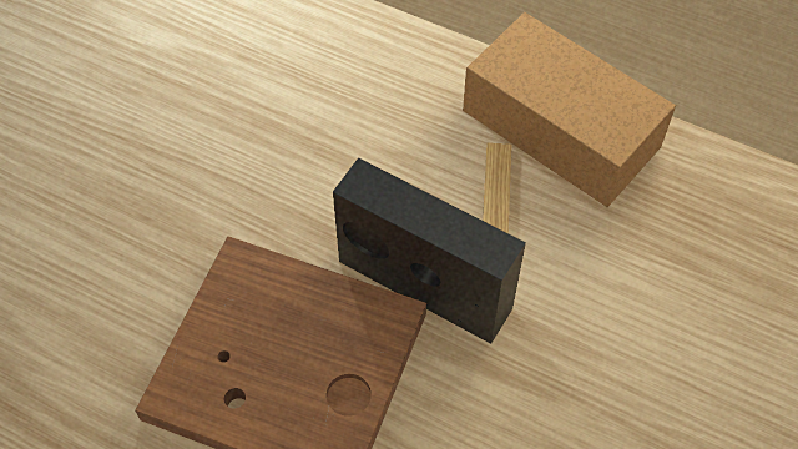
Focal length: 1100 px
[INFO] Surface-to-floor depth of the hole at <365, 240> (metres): 0.004
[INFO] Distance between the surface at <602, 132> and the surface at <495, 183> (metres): 0.127
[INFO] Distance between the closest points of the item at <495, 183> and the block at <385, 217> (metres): 0.042
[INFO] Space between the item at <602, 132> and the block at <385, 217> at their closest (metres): 0.161
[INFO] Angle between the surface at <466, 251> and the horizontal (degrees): 0
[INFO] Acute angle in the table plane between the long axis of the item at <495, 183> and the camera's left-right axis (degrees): 85
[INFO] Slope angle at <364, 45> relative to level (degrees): 0
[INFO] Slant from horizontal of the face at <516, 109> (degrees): 89
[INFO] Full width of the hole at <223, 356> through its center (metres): 0.012
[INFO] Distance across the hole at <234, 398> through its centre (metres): 0.020
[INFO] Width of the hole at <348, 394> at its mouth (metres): 0.042
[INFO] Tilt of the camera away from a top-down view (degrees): 31
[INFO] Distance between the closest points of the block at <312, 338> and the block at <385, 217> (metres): 0.005
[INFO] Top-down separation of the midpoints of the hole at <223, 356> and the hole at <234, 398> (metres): 0.045
